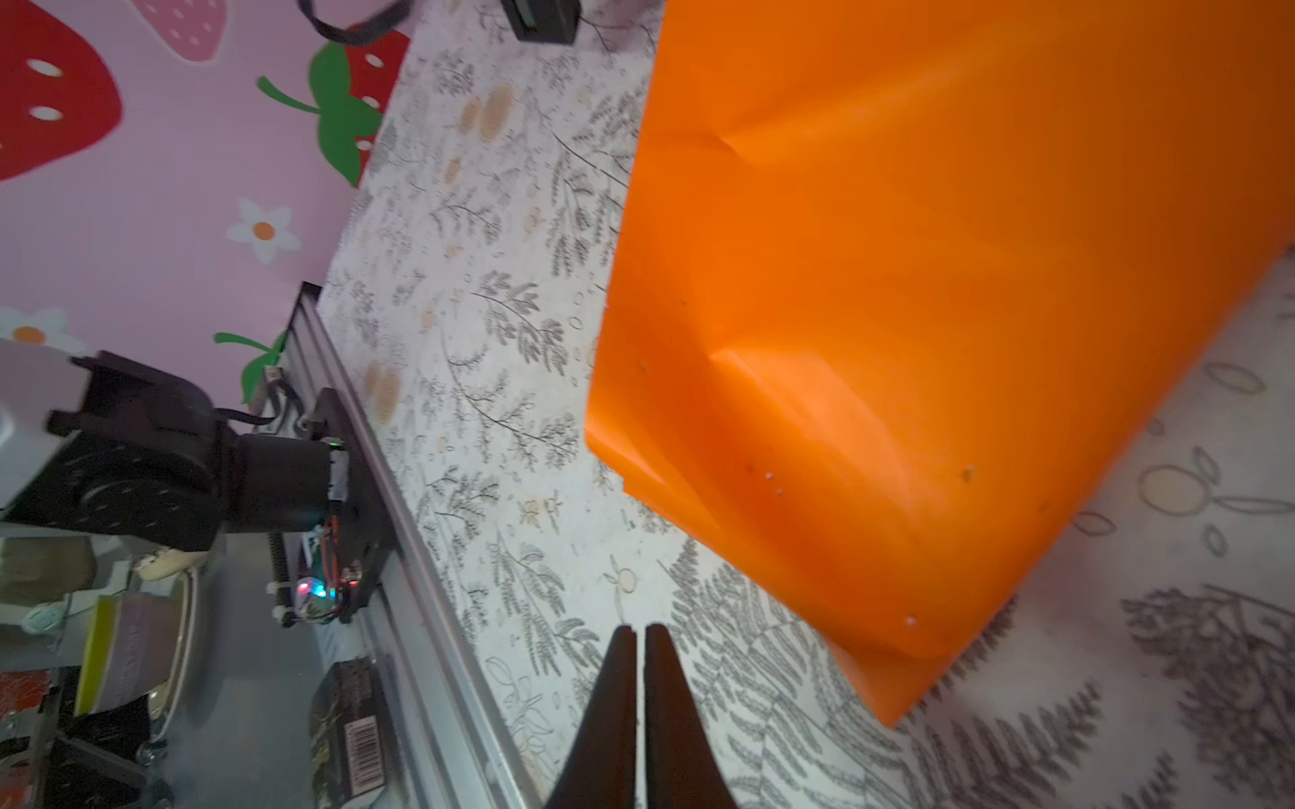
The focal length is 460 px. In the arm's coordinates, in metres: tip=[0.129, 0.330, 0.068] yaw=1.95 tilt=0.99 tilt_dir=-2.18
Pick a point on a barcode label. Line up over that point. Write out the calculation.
Barcode label: at (361, 731)
Where the gripper would land: (756, 620)
Gap right in the image ≈ -0.220 m
Gap up in the image ≈ -0.066 m
Image right, in the arm's axes = (cos(yaw), sin(yaw)) = (cos(1.95), sin(1.95)) = (-0.370, 0.929)
Image up, in the arm's axes = (-sin(yaw), cos(yaw)) = (-0.929, -0.370)
Move = gap right · image right + gap up · image up = -0.220 · (-0.370, 0.929) + (-0.066) · (-0.929, -0.370) = (0.143, -0.180) m
Target = tip + move = (0.129, 0.330) + (0.143, -0.180) = (0.272, 0.150) m
Distance to move = √(0.143² + (-0.180)²) = 0.230 m
Lined up before moving (within 0.02 m)? 0.230 ≥ 0.02, so no
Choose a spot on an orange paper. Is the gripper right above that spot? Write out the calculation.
Orange paper: at (960, 212)
Where the gripper would land: (756, 620)
Gap right in the image ≈ 0.068 m
Gap up in the image ≈ 0.078 m
Image right, in the arm's axes = (cos(yaw), sin(yaw)) = (cos(1.95), sin(1.95)) = (-0.370, 0.929)
Image up, in the arm's axes = (-sin(yaw), cos(yaw)) = (-0.929, -0.370)
Move = gap right · image right + gap up · image up = 0.068 · (-0.370, 0.929) + 0.078 · (-0.929, -0.370) = (-0.098, 0.034) m
Target = tip + move = (0.129, 0.330) + (-0.098, 0.034) = (0.031, 0.364) m
Distance to move = √((-0.098)² + 0.034²) = 0.104 m
Lined up (within 0.02 m)? 0.104 ≥ 0.02, so no
